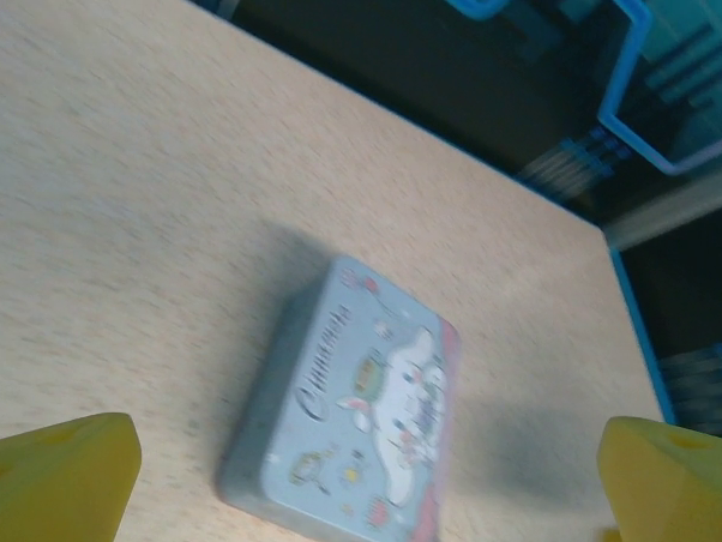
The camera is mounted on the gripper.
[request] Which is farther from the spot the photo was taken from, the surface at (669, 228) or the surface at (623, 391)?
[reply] The surface at (669, 228)
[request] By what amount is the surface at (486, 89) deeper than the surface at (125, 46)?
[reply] ~8.3 in
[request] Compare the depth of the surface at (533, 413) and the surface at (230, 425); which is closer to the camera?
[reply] The surface at (230, 425)
